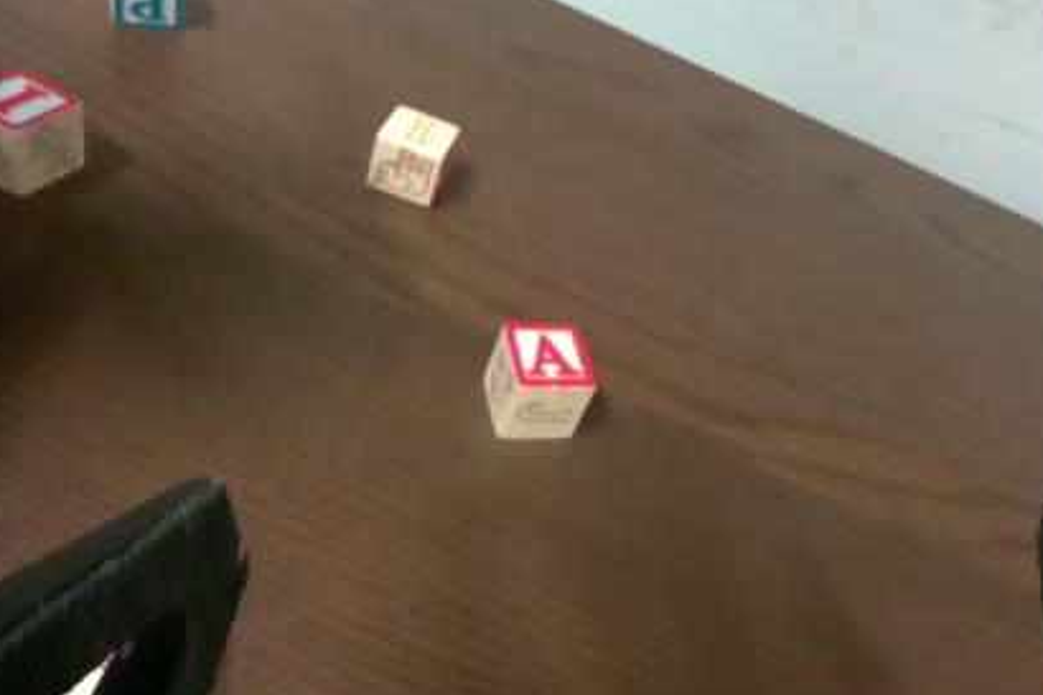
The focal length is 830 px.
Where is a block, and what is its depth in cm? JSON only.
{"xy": [13, 115], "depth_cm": 28.7}
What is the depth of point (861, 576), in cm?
30.7
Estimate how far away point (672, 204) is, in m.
0.455
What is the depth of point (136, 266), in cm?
29.6
